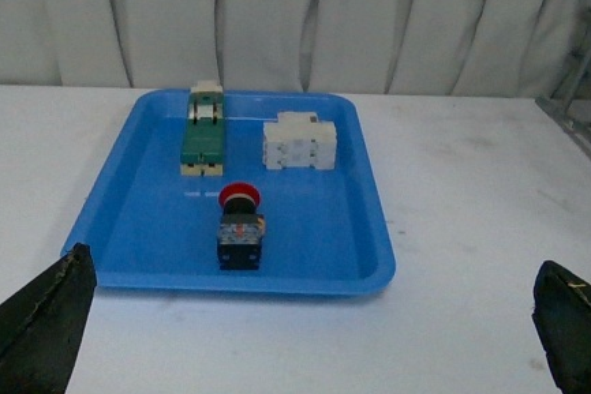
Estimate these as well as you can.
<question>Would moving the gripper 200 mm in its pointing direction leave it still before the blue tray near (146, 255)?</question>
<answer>Yes</answer>
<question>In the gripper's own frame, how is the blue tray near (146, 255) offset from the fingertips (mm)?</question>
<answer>Left 104 mm, down 254 mm and forward 284 mm</answer>
